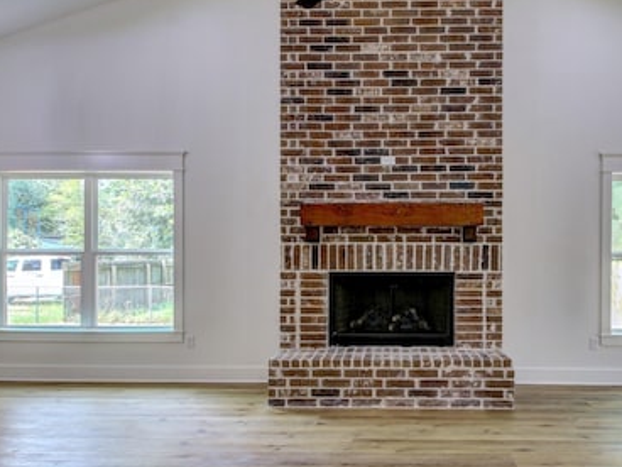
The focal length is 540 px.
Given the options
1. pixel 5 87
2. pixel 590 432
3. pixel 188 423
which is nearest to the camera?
pixel 590 432

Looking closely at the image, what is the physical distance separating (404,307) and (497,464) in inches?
73.9

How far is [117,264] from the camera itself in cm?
525

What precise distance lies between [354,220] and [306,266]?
58 cm

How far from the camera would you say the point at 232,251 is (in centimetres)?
496

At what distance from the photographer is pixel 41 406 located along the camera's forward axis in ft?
14.0

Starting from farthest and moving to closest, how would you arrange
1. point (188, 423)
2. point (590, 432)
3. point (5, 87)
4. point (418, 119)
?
point (5, 87) → point (418, 119) → point (188, 423) → point (590, 432)

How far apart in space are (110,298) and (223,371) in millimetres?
1250

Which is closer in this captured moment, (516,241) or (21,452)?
(21,452)

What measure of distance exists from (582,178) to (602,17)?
4.66 ft

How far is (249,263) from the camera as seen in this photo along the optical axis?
4.93 m

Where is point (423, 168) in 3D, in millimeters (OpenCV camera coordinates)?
(925, -527, 4364)

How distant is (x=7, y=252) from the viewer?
5424 millimetres

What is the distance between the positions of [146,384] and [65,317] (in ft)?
3.47

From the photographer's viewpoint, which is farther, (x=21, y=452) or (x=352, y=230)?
(x=352, y=230)

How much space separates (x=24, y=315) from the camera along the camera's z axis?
5377 millimetres

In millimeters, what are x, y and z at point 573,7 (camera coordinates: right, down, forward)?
(2309, -1984, 4569)

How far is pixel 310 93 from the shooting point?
457 cm

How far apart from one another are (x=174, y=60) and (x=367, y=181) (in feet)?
6.84

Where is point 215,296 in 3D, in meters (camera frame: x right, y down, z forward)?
(-0.81, 0.57, 4.96)

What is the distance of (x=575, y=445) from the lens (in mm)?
2933

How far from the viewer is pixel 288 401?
13.2 ft

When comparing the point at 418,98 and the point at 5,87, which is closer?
the point at 418,98
